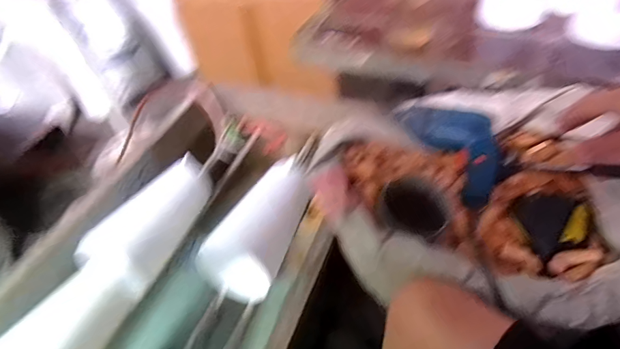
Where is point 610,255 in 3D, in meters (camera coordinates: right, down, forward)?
(0.400, 0.108, 0.512)

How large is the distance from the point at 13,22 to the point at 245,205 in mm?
1500

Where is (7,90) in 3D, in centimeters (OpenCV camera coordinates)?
(-119.9, -33.3, 157.9)

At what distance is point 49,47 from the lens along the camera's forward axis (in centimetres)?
168.5

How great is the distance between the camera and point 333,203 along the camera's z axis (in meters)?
0.600

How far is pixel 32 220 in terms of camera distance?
139.0cm

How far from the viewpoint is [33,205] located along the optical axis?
141.2 centimetres

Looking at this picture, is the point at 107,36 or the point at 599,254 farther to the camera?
the point at 107,36

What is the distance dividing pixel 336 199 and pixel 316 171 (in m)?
0.064

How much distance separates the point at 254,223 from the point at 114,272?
260 mm

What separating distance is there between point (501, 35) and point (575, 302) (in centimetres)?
53.0

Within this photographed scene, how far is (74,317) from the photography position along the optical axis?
0.662 m

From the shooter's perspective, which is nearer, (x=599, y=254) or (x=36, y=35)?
(x=599, y=254)

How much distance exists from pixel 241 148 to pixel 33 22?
1303 mm

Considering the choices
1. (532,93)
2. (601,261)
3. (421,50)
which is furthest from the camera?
(421,50)

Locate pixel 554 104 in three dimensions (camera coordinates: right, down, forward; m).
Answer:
(0.395, -0.113, 0.624)

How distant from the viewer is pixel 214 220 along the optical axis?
3.172 ft

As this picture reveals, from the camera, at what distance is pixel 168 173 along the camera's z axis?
0.742m

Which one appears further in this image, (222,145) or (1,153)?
(1,153)

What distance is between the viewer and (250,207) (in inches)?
29.53

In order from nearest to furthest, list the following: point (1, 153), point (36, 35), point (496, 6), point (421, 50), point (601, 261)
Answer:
point (601, 261), point (421, 50), point (496, 6), point (1, 153), point (36, 35)

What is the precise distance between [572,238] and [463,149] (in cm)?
20.4

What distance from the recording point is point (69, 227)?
2.509 feet
